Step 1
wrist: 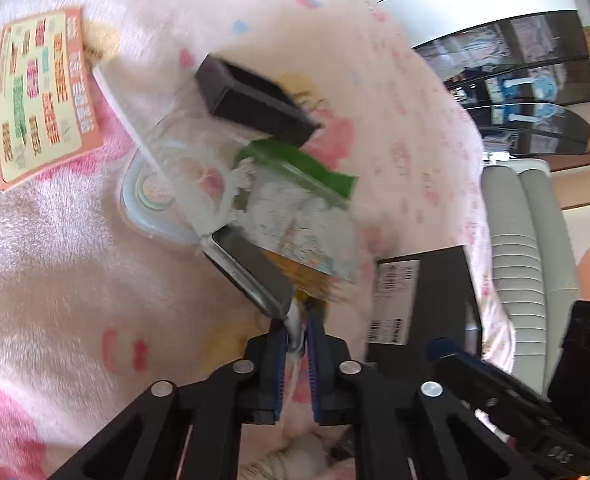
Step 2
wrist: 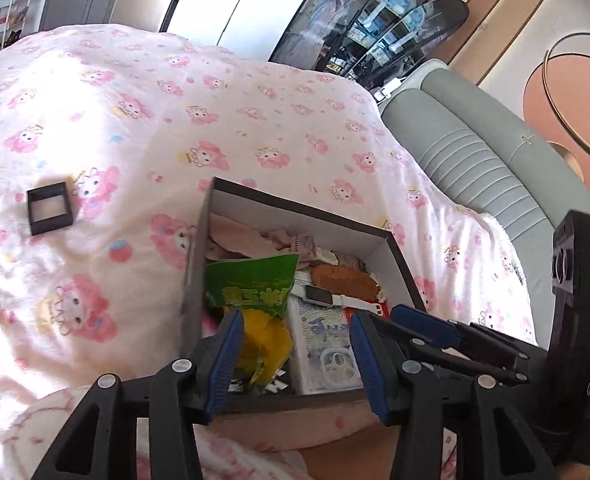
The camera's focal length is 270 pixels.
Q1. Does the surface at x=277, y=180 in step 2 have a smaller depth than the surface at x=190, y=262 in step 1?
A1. No.

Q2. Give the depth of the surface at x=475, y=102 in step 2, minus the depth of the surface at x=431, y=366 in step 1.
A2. 70.4cm.

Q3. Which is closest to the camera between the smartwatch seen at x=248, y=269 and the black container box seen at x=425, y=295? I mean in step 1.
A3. The smartwatch.

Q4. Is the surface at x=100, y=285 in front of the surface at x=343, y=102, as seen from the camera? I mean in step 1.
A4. Yes.

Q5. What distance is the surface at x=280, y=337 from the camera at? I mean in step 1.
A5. 9.7cm.

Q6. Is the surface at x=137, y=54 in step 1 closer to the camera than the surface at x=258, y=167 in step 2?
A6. Yes.

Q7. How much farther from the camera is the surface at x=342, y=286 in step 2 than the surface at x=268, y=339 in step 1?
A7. 27.9cm.

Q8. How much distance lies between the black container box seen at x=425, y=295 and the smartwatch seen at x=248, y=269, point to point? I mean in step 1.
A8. 19.4cm.

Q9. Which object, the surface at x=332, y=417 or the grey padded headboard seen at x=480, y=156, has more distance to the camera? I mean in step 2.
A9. The grey padded headboard seen at x=480, y=156.

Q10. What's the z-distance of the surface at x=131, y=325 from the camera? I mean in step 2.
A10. 22.3cm.

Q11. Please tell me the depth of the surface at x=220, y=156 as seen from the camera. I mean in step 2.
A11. 47.1cm.

